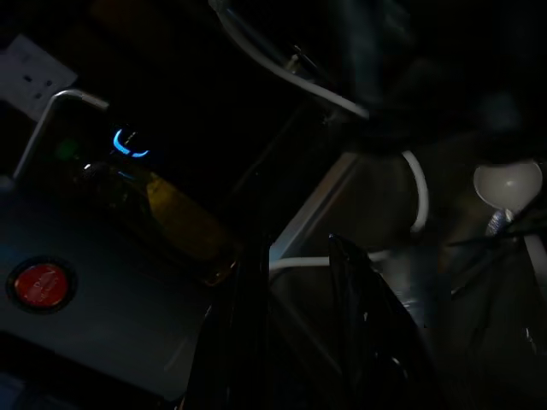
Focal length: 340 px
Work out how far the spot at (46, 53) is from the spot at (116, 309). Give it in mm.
347 mm.
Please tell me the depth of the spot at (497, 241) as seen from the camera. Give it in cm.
42 cm.
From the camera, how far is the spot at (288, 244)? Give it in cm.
43 cm.
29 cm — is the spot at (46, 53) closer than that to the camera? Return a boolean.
False
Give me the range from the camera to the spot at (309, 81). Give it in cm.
44 cm.
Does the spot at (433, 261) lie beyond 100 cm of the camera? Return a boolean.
False
